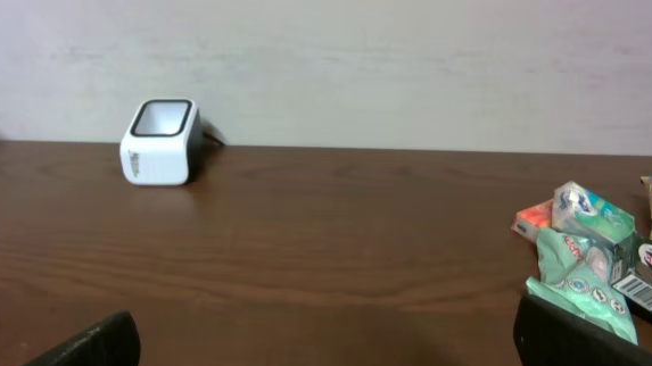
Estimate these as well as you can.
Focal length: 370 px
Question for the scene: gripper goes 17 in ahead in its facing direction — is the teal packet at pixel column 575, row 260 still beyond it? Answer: no
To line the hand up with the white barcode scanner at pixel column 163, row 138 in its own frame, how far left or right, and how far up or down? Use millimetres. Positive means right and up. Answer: [-201, -50]
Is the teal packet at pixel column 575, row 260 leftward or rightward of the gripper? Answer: right
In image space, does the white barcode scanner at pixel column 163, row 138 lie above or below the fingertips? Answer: above
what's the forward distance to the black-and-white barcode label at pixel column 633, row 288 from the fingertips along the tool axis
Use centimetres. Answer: 15.8
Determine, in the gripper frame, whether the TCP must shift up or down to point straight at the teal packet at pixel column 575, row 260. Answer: down
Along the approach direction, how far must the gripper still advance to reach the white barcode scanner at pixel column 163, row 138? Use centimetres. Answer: 39.3
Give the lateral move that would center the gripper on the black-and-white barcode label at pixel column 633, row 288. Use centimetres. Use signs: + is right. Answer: 24.1
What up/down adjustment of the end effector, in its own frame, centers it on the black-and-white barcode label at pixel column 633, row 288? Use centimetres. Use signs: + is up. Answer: -10.5
